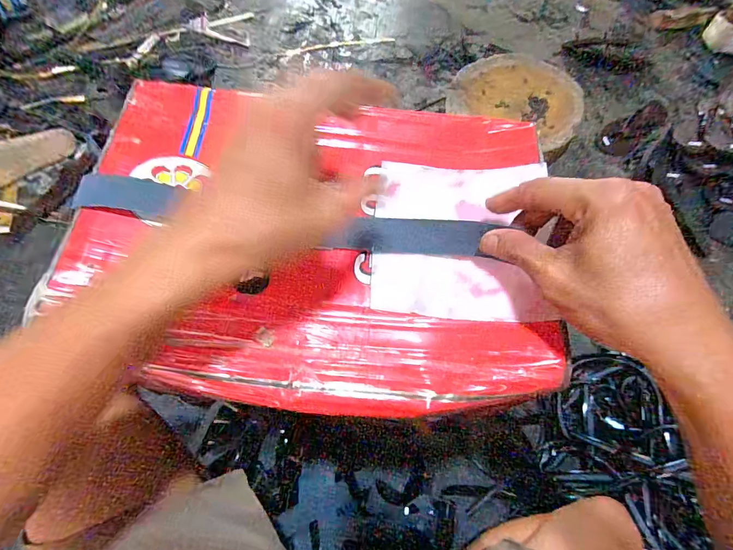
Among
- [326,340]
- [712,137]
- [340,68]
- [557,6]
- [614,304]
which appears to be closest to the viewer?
[614,304]

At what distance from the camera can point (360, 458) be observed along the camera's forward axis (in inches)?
23.99

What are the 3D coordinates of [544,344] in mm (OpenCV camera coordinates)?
(119, 46, 267)

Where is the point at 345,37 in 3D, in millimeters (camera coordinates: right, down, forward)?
(-63, -717, 1208)

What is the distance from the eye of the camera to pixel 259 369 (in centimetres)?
27.0

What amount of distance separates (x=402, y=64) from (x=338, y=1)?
35.0 centimetres

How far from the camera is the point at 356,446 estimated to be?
61.4 cm

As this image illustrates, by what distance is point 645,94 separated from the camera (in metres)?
1.14

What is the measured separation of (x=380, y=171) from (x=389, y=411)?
0.19 metres

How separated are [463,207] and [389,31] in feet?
3.77

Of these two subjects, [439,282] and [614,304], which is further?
[439,282]

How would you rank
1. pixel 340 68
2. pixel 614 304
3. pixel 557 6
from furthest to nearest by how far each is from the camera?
pixel 557 6
pixel 340 68
pixel 614 304

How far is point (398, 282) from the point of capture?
1.003ft

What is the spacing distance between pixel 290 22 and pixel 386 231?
119.5 centimetres

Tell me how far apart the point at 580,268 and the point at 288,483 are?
1.574 feet

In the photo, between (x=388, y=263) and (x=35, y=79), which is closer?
(x=388, y=263)

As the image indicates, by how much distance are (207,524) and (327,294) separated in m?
0.33

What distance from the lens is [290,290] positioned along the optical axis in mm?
296

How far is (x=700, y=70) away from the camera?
1136 mm

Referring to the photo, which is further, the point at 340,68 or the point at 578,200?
the point at 340,68

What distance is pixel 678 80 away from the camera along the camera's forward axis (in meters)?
1.13

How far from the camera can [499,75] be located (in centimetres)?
105.8

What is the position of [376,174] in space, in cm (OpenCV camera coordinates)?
(0.8, -8.4, 33.7)
